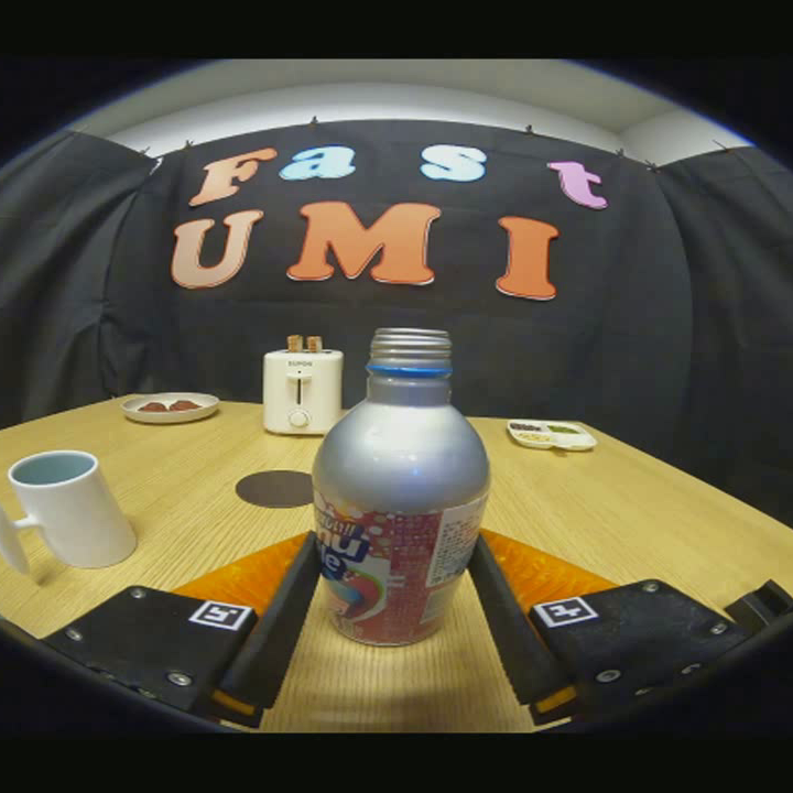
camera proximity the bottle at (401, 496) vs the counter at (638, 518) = the bottle
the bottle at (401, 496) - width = 62 mm
